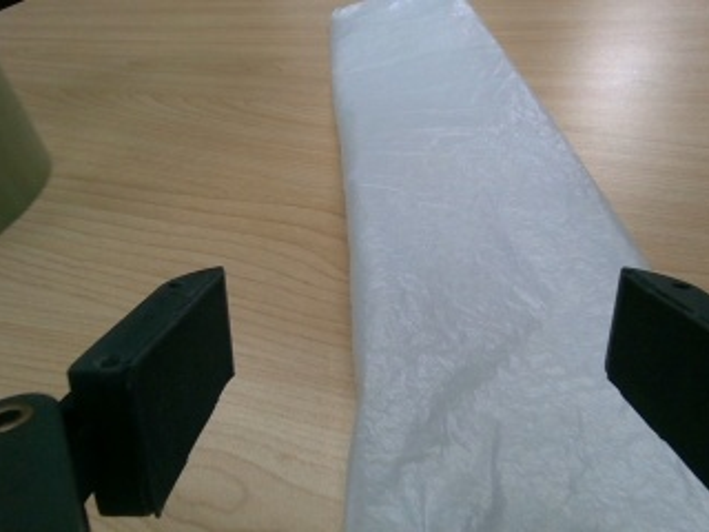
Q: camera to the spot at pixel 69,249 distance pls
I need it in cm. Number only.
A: 24.4
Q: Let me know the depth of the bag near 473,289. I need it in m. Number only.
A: 0.186
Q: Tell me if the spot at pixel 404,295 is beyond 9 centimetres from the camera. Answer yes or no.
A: Yes
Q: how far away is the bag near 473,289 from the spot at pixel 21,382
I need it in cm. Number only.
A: 17.8
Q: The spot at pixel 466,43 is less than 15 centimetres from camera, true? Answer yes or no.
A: No
